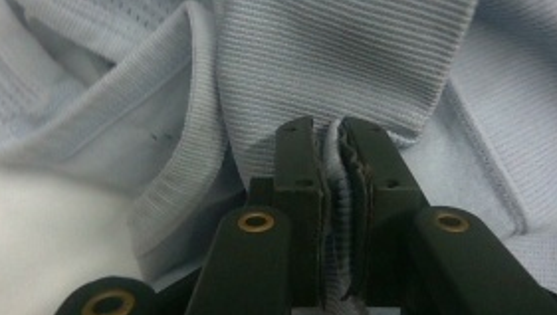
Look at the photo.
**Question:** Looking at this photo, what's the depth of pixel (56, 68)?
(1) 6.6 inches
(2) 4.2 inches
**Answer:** (1)

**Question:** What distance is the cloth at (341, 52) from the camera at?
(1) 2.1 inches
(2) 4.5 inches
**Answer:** (2)

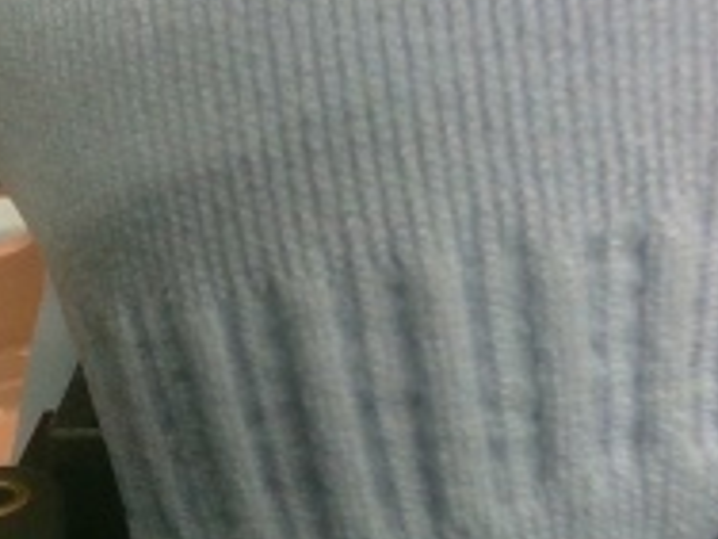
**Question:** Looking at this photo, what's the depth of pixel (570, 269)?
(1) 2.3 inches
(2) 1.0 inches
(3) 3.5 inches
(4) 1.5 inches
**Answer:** (1)

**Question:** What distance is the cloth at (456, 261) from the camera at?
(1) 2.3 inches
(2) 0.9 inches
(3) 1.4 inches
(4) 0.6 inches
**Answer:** (1)

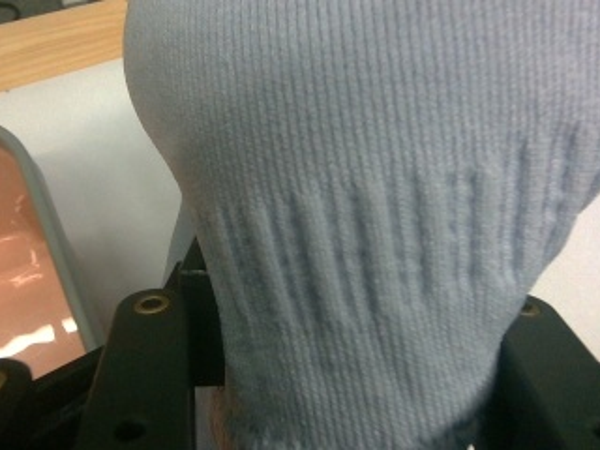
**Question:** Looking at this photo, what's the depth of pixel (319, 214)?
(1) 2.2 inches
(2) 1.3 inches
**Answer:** (1)

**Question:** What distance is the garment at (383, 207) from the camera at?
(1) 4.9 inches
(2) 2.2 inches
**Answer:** (2)

